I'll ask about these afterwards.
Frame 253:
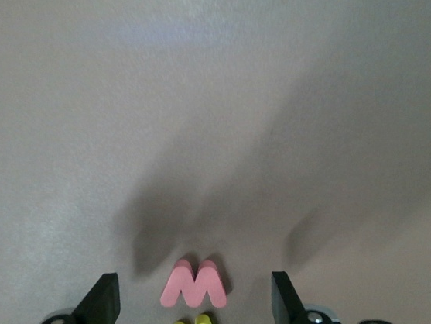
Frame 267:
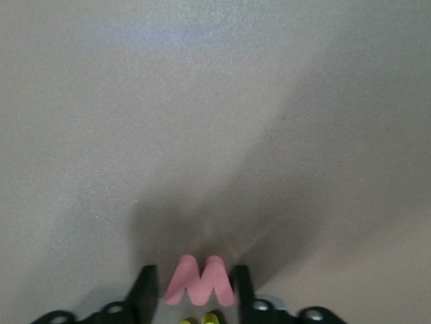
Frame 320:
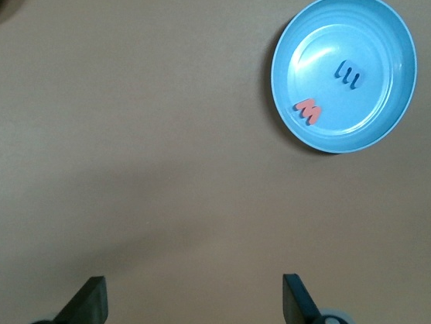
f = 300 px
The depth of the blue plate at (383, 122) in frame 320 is 40.8 cm.
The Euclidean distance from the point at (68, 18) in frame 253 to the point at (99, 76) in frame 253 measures 3.0 cm.
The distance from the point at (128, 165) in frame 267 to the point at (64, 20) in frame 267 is 7.1 cm.
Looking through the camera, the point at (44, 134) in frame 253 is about 15.2 cm away.
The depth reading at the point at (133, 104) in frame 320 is 38.7 cm.
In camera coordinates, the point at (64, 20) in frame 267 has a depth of 13.6 cm.
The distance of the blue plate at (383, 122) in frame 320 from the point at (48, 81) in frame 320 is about 44.2 cm.
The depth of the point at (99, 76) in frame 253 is 14.9 cm.
